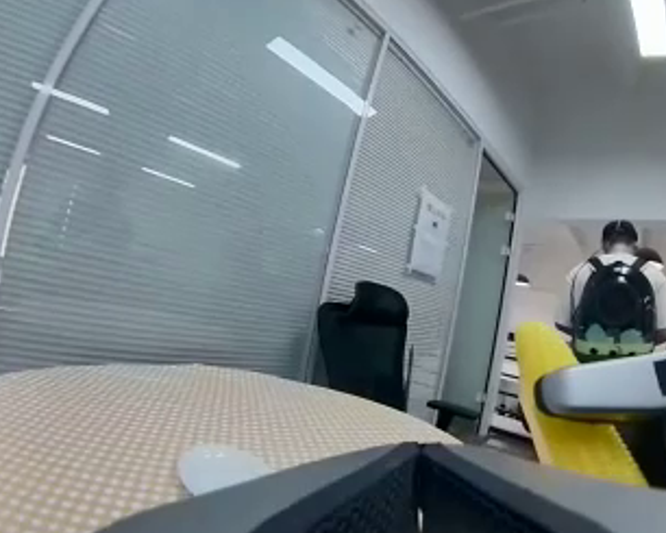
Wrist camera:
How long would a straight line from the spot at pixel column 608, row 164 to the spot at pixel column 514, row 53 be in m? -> 1.36 meters.
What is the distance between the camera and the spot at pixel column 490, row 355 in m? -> 2.59 meters.
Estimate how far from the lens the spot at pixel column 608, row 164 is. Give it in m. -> 2.28 meters.
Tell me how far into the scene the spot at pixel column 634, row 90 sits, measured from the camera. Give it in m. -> 2.16 meters.
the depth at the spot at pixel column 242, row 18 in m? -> 1.04 meters.
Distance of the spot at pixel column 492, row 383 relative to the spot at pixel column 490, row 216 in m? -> 1.50 meters.
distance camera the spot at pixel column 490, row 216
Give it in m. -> 2.62 meters.
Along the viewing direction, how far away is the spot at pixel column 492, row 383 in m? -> 2.54 meters.
